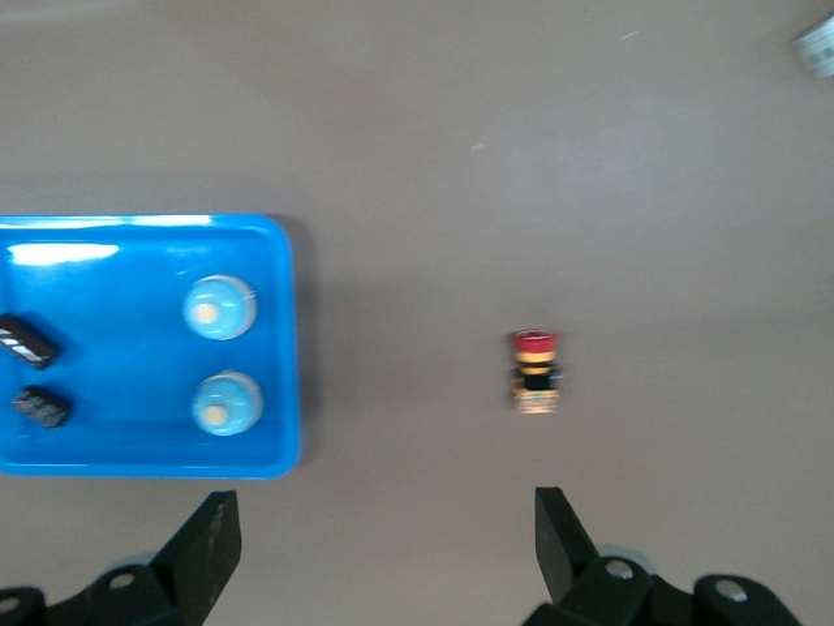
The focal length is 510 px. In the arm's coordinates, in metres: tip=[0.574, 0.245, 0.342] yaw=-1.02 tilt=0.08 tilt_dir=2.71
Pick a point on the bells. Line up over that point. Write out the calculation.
Bells: at (220, 308)
Where the gripper would land: (428, 319)
Error right in the picture ≈ -0.192 m
Error up in the picture ≈ 0.018 m
Picture right, in the arm's axes = (cos(yaw), sin(yaw)) = (cos(-1.02), sin(-1.02)) = (0.523, -0.852)
Picture up, in the arm's axes = (-sin(yaw), cos(yaw)) = (0.852, 0.523)
Move = error right · picture right + error up · picture up = -0.192 · (0.523, -0.852) + 0.018 · (0.852, 0.523) = (-0.085, 0.173) m
Goal = tip + move = (0.574, 0.245) + (-0.085, 0.173) = (0.489, 0.418) m
Length of the move = √((-0.085)² + 0.173²) = 0.193 m
Lined up already (within 0.02 m)? 0.193 ≥ 0.02, so no
